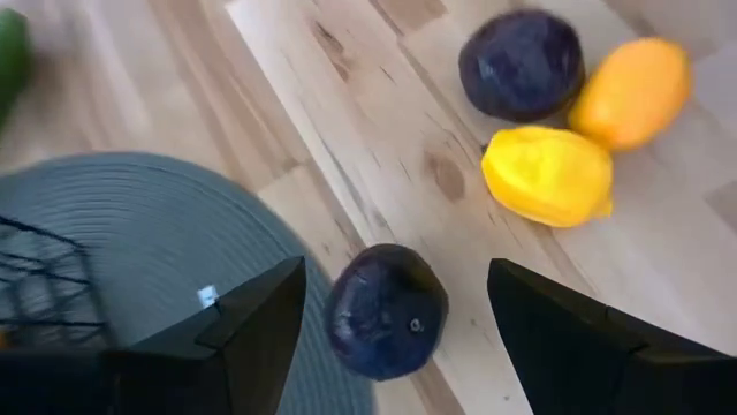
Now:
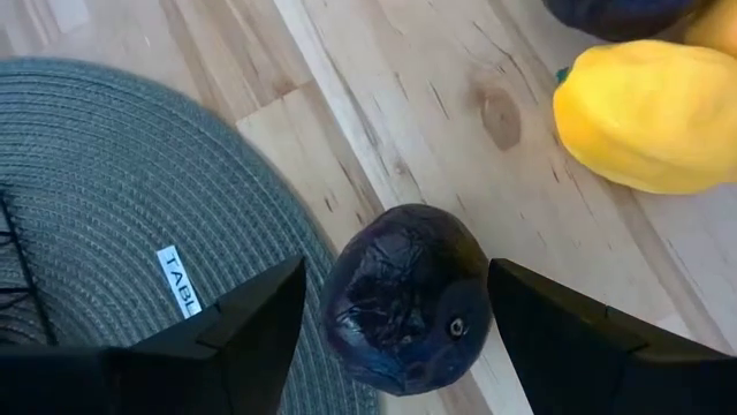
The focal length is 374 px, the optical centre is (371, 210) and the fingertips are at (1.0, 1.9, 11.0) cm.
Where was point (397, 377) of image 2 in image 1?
[375, 363]
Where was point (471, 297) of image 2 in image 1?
[424, 304]
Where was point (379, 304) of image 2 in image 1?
[361, 311]
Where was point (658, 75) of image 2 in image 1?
[539, 149]
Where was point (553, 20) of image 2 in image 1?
[477, 111]
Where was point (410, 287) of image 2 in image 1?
[380, 296]
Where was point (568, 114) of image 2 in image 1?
[492, 176]
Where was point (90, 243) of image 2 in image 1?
[148, 288]
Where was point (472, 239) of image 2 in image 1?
[426, 265]
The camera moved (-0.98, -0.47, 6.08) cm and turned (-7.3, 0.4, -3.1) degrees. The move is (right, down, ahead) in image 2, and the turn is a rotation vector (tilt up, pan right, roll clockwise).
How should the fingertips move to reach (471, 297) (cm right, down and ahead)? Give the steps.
In image 1: (424, 304)
Lens distortion: small
With the camera's turn undone = (424, 304) rotated by (7.3, -0.4, 3.1) degrees = (416, 257)
Shift in x = 416 - 471 = -55 px
Pixels from centre = 416 - 371 = 45 px
Depth = (focal length * move right - pixels from centre * move ahead) / shift = (374 * (-0.98) - 45 * 6.08) / (-55) = (-366.52 - 273.6) / (-55) = -640.12 / (-55) = 11.6 cm
Right of the camera = (x - centre x) * depth / focal length = (471 - 371) * 11.6 / 374 = 3.1 cm
Down from the camera = (y - centre y) * depth / focal length = (297 - 210) * 11.6 / 374 = 2.7 cm
From the fingertips = (right, down, depth) - fingertips = (3.1, 2.7, 11.6) - (1.0, 1.9, 11.0) = (2.1, 0.8, 0.6) cm
Is that point where the fingertips would close? maybe
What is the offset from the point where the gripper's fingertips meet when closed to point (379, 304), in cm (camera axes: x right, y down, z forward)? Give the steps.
In image 1: (361, 311)
Lens distortion: small
With the camera's turn undone = (361, 311) rotated by (7.3, -0.4, 3.1) degrees = (355, 261)
Shift in y = 261 - 304 = -43 px
Pixels from centre = 261 - 210 = 51 px
Depth = (focal length * move down - pixels from centre * move ahead) / shift = (374 * (-0.47) - 51 * 6.08) / (-43) = (-175.78 - 310.08) / (-43) = -485.86 / (-43) = 11.3 cm
Right of the camera = (x - centre x) * depth / focal length = (379 - 371) * 11.3 / 374 = 0.2 cm
Down from the camera = (y - centre y) * depth / focal length = (304 - 210) * 11.3 / 374 = 2.8 cm
From the fingertips = (right, down, depth) - fingertips = (0.2, 2.8, 11.3) - (1.0, 1.9, 11.0) = (-0.8, 0.9, 0.3) cm
Is that point where the fingertips would close? yes
